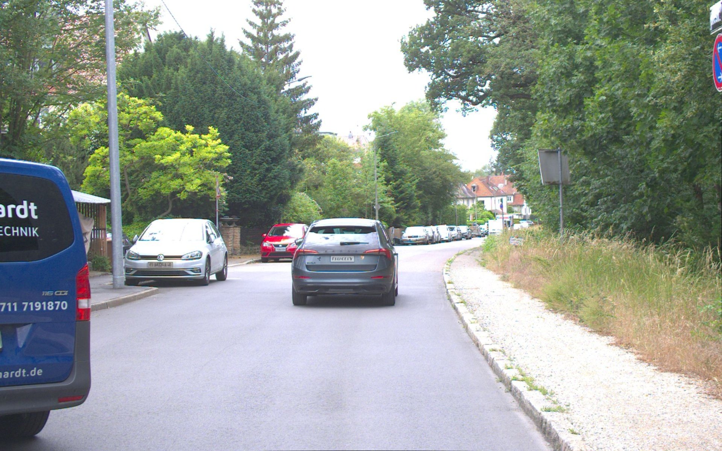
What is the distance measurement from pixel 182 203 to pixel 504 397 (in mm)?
36288

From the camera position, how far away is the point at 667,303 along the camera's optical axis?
43.3ft

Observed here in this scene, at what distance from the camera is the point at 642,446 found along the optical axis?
7.85m

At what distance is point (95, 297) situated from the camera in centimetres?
769

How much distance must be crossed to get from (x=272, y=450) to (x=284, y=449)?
81 millimetres

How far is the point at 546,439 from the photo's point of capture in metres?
8.90

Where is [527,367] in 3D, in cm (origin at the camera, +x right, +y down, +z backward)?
(159, 137, -1213)

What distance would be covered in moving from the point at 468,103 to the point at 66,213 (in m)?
65.0

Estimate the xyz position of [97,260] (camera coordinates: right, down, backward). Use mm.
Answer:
(-1581, 238, -7800)

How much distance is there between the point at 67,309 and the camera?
7.59 metres

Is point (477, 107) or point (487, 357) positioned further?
point (477, 107)

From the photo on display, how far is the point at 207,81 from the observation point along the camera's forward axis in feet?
168

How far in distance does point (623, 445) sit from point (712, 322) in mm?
4257

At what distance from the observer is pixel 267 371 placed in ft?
41.6

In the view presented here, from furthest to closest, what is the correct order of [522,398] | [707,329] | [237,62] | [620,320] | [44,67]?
[237,62]
[44,67]
[620,320]
[707,329]
[522,398]

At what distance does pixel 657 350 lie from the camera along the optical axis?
12.1 meters

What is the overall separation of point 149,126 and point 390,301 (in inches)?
1265

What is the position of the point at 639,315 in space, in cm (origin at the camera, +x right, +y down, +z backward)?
(312, 105, -1428)

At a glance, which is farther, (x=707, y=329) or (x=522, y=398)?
(x=707, y=329)

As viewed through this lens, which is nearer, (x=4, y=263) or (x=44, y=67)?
(x=4, y=263)

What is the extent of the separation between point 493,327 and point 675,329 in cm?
430

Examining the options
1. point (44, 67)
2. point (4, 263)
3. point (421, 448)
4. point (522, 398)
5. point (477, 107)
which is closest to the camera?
point (4, 263)

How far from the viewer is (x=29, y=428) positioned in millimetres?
8495
